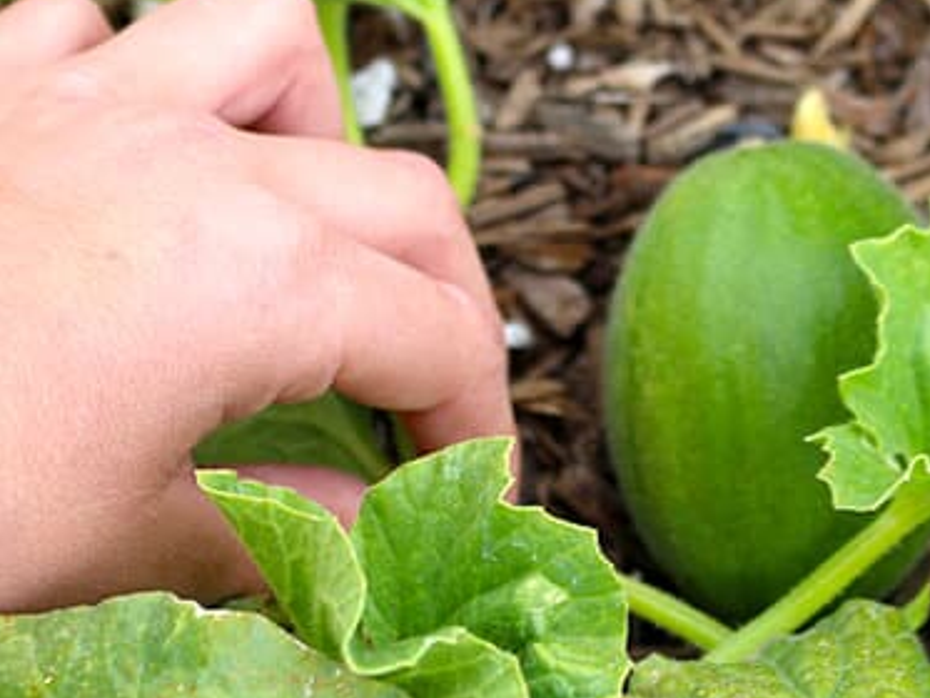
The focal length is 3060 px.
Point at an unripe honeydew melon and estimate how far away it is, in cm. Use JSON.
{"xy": [739, 362], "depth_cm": 54.3}
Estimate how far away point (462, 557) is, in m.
0.463
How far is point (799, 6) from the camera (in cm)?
65.4
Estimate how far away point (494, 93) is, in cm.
64.9
